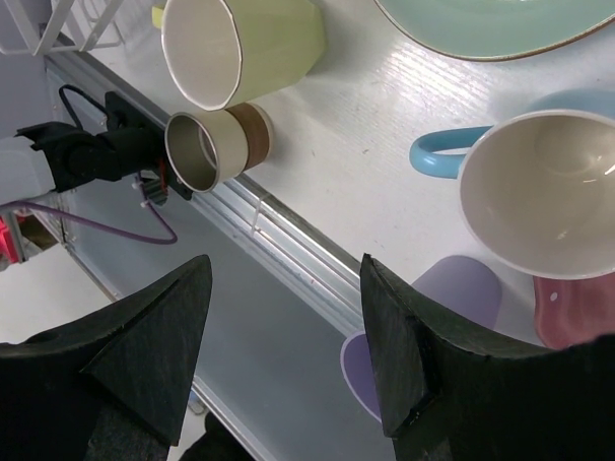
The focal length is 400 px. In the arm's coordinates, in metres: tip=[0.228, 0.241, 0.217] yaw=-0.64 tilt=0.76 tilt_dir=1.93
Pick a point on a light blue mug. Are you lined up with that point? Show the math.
Light blue mug: pixel (537, 182)
Spot straight below the gripper: (416, 172)
Offset right in the image ≈ 0.052 m
Offset up in the image ≈ -0.016 m
Image right, in the arm's axes = (cos(yaw), sin(yaw)) = (cos(-0.64), sin(-0.64)) = (0.802, -0.597)
Image up, in the arm's axes = (-sin(yaw), cos(yaw)) = (0.597, 0.802)
Move = offset right × image right + offset up × image up = 0.052 × (0.802, -0.597) + (-0.016) × (0.597, 0.802) = (0.032, -0.044) m
Target = tip + move = (0.228, 0.241) + (0.032, -0.044) = (0.260, 0.197) m
Length of the move = √(0.032² + (-0.044)²) = 0.054 m
Lined up (within 0.02 m)? 0.054 ≥ 0.02, so no
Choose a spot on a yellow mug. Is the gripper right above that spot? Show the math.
Yellow mug: pixel (242, 40)
Spot straight below the gripper: (416, 172)
Offset right in the image ≈ -0.115 m
Offset up in the image ≈ 0.065 m
Image right, in the arm's axes = (cos(yaw), sin(yaw)) = (cos(-0.64), sin(-0.64)) = (0.802, -0.597)
Image up, in the arm's axes = (-sin(yaw), cos(yaw)) = (0.597, 0.802)
Move = offset right × image right + offset up × image up = -0.115 × (0.802, -0.597) + 0.065 × (0.597, 0.802) = (-0.053, 0.121) m
Target = tip + move = (0.228, 0.241) + (-0.053, 0.121) = (0.175, 0.362) m
Length of the move = √((-0.053)² + 0.121²) = 0.132 m
Lined up (within 0.02 m)? 0.132 ≥ 0.02, so no
